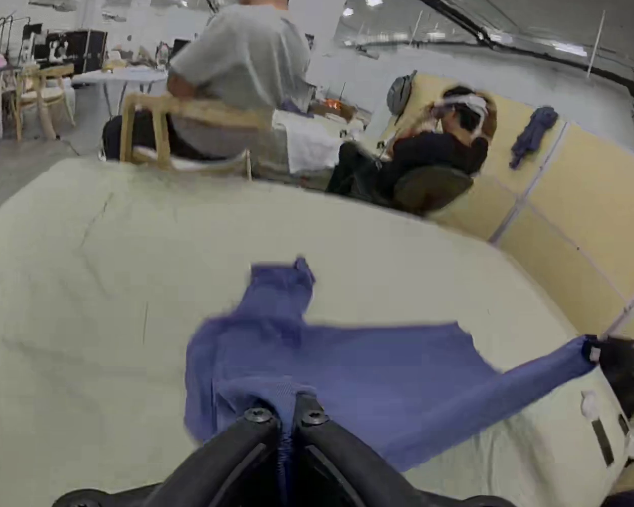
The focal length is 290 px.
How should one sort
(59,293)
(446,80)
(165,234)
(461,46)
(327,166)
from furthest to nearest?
(461,46) → (446,80) → (327,166) → (165,234) → (59,293)

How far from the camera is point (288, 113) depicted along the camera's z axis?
229.2 centimetres

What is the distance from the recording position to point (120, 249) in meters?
0.451

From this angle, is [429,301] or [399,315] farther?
[429,301]

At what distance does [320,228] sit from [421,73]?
289.5 centimetres

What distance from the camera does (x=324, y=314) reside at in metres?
0.508

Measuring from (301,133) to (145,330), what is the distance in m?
1.680

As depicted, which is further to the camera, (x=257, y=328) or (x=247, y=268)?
(x=247, y=268)

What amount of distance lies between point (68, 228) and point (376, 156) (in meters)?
1.508

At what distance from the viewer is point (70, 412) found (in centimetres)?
21.4

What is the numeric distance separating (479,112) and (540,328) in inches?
37.47

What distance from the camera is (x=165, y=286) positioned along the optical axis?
429 millimetres

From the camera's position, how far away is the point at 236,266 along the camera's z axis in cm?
53.2

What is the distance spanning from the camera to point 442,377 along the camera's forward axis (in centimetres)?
44.1

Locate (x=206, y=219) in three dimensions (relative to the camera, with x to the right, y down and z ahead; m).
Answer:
(-0.253, -0.081, 0.626)

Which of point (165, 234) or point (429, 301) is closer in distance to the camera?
point (165, 234)

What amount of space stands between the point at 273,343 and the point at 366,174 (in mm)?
1404

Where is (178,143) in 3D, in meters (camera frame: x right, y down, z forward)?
(-0.478, -0.395, 0.891)

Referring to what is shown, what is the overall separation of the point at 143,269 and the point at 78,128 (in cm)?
297.2

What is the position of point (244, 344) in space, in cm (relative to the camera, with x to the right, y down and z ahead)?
(-9.9, 12.6, 37.3)

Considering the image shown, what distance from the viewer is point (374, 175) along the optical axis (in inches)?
61.12

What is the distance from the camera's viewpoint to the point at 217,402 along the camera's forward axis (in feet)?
0.988

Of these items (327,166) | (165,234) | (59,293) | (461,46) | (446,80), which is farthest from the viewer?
(461,46)
